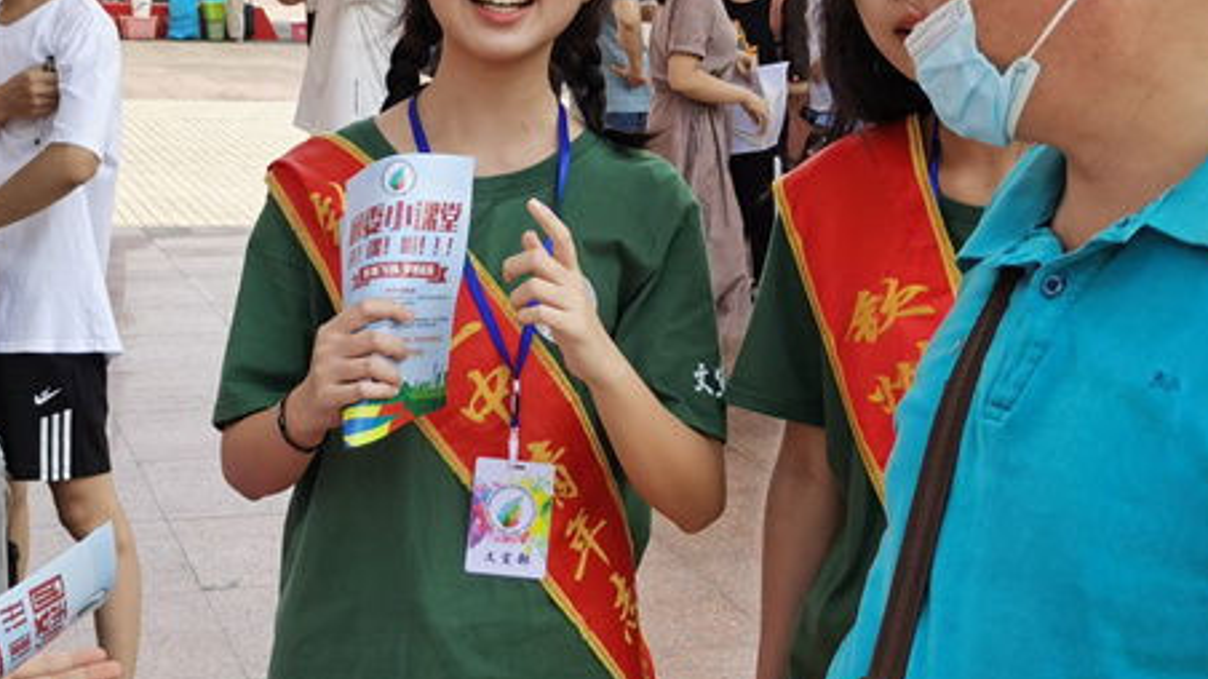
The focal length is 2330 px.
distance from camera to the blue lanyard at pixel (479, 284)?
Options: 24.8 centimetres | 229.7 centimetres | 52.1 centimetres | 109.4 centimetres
229.7 centimetres
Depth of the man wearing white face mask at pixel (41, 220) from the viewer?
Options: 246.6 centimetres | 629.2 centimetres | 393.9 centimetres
393.9 centimetres
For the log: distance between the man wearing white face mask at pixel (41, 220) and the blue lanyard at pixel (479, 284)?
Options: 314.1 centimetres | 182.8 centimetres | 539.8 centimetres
182.8 centimetres
